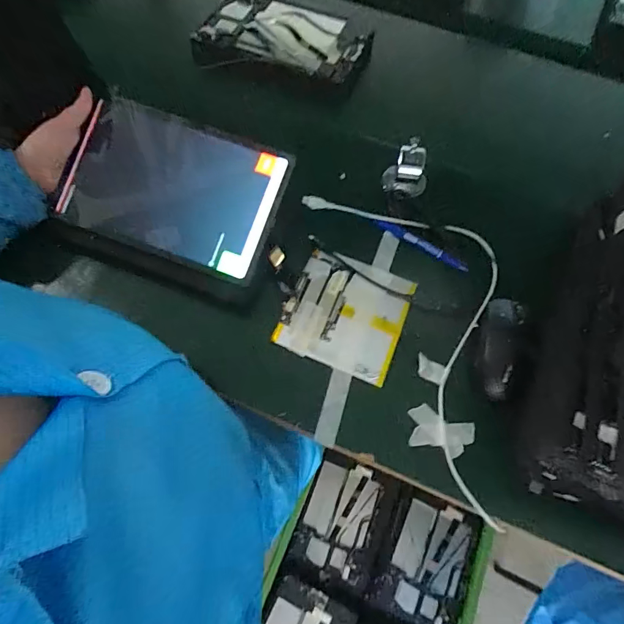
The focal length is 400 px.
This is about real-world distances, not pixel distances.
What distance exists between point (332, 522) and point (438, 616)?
0.827ft

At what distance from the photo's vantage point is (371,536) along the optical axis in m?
0.832

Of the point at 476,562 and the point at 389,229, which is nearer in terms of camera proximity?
the point at 389,229

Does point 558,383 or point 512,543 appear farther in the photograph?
point 512,543

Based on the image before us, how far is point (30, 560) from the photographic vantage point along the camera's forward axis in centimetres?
15.6

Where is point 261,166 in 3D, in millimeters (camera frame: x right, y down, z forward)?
(-54, -157, 429)

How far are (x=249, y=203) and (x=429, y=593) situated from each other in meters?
0.797

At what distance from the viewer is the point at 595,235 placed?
442mm

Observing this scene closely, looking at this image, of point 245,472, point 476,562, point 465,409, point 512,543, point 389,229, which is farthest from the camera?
point 512,543

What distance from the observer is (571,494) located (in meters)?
0.363

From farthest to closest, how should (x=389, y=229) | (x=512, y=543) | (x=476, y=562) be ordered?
(x=512, y=543) → (x=476, y=562) → (x=389, y=229)

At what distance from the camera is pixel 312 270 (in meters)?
0.454

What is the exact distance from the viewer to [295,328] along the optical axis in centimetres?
43.0

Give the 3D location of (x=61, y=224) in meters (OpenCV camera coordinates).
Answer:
(-0.276, -0.097, 0.440)

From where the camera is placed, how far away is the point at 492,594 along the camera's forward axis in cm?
98.2

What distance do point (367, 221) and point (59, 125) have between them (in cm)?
34.9

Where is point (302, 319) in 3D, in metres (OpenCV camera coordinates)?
(-0.010, 0.008, 0.434)

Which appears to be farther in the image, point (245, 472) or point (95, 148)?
point (95, 148)

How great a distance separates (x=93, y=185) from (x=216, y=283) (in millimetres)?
181

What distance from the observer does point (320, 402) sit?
400 mm

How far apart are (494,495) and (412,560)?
1.769ft

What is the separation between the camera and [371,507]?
85.6 cm

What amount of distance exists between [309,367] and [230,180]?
0.710 feet
